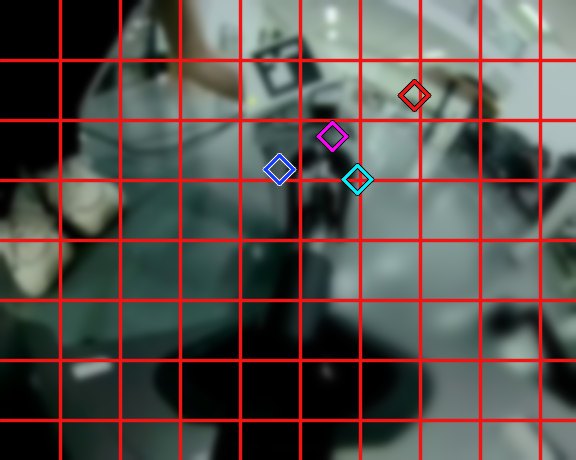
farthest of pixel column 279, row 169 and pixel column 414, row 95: Pixel column 414, row 95
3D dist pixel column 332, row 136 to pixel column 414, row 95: 1027.2 centimeters
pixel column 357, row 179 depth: 18.7 centimeters
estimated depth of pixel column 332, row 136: 17.7 centimeters
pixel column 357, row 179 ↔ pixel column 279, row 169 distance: 8.7 centimeters
